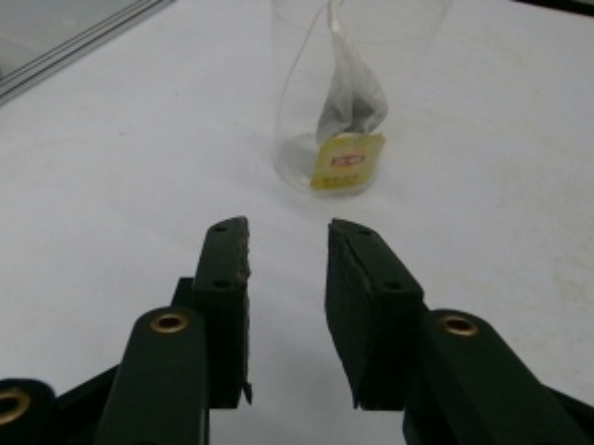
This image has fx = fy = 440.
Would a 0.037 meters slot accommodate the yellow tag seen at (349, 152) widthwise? Yes.
